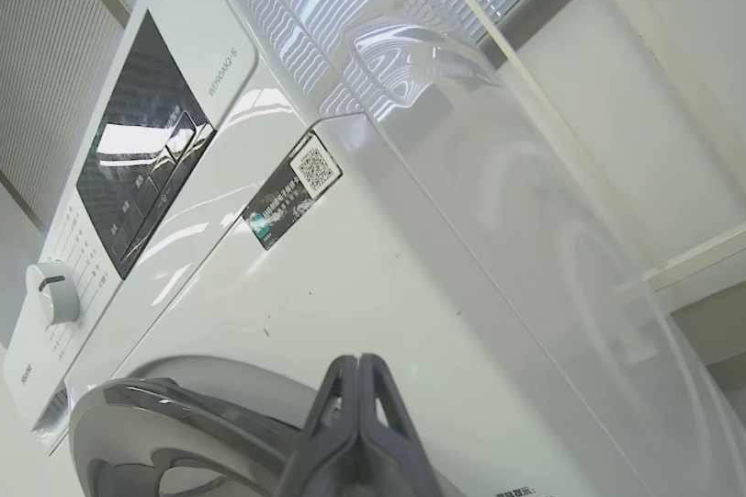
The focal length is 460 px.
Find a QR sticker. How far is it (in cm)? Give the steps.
Position in the image: (313, 165)
Endpoints: (301, 148), (327, 186)
Size in pixels = sqrt((327 - 301)^2 + (186 - 148)^2) = 46 px
Physical size ≈ 2.2 cm
Distance from the camera = focal length * physical size / size in pixels = 460 * 2.2 / 46 = 22.0 cm
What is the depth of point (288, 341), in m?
0.269
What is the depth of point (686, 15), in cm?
77.7
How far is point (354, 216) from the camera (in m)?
0.218
